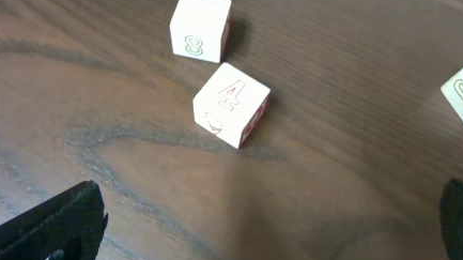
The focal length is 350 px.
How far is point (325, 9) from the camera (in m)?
0.259
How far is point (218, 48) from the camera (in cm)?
20.6
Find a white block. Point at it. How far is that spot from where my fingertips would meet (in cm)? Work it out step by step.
Where the fingertips would meet: at (265, 208), depth ≈ 9.5 cm
White block: at (230, 102), depth ≈ 17.5 cm
Ahead = object depth − fingertip depth = 17.5 − 9.5 = 8.0 cm
Right of the fingertips ≈ -1.8 cm
Down from the fingertips ≈ -2.4 cm
Distance = √(ahead² + right² + down²) = √(8.0² + (-1.8)² + (-2.4)²) = 8.5 cm
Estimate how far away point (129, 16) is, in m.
0.231
